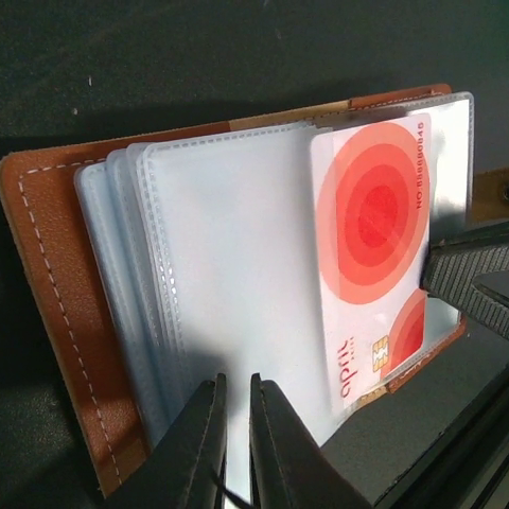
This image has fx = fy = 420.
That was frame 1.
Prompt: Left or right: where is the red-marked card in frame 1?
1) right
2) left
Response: 1)

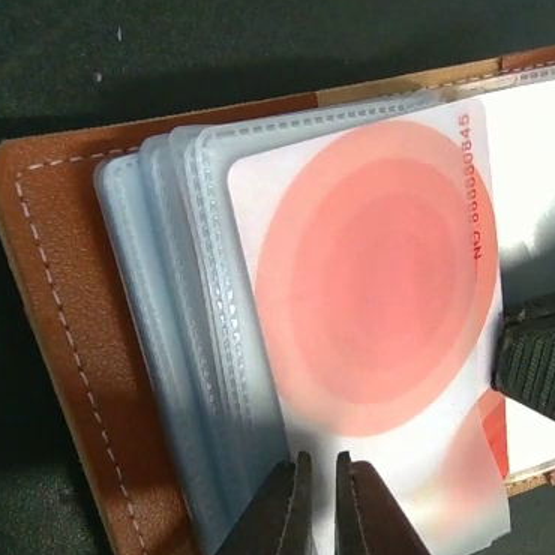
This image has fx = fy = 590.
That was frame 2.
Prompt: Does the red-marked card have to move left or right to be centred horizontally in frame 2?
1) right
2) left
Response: 2)

